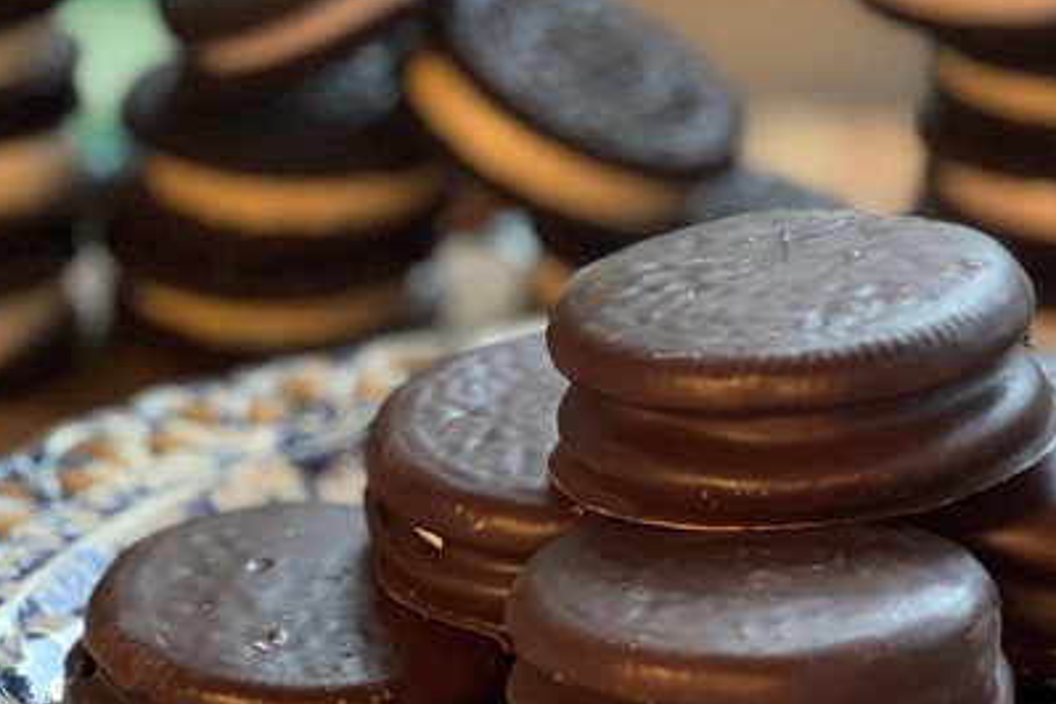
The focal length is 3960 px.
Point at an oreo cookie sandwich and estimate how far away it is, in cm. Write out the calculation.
Position in the image: (797, 374)
Opposite edges: (565, 395), (1030, 353)
Size in the image = √((1030 − 565)² + (395 − 353)²) = 467 px
Physical size ≈ 4.6 cm
Distance from the camera = focal length × physical size ÷ size in the image = 3960 × 4.6 ÷ 467 = 39.0 cm
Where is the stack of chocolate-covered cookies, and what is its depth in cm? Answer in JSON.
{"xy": [819, 665], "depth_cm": 37.2}
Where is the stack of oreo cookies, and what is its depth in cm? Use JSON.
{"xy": [300, 107], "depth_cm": 58.5}
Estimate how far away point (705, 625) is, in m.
0.38
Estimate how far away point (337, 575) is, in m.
0.44
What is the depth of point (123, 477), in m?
0.49
